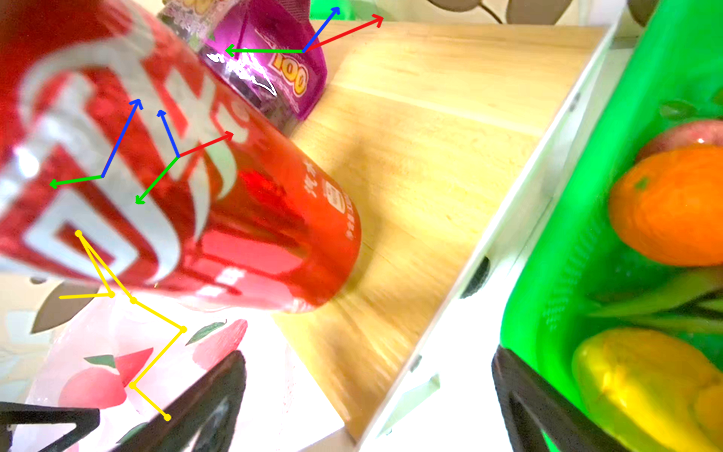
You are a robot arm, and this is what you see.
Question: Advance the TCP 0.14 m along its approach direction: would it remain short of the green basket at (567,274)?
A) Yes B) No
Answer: B

